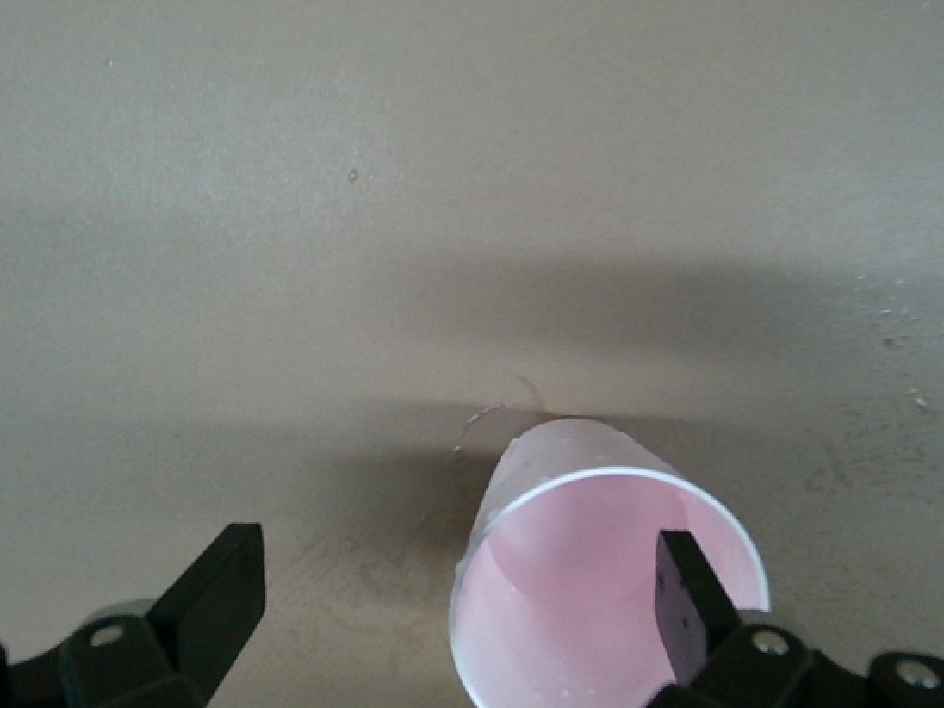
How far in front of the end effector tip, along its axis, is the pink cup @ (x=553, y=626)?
0.042 meters.
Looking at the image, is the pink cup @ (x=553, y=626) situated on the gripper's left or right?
Right.
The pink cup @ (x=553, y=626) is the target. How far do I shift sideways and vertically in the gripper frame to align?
Right 0.026 meters, down 0.040 meters.
